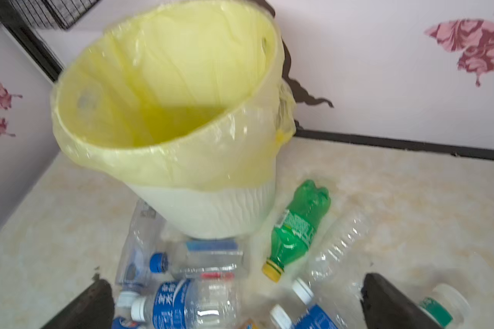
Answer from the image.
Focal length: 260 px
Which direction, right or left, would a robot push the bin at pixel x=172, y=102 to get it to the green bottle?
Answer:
Right
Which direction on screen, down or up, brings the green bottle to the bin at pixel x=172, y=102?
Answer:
Up
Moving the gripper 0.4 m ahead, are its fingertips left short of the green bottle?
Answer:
Nope
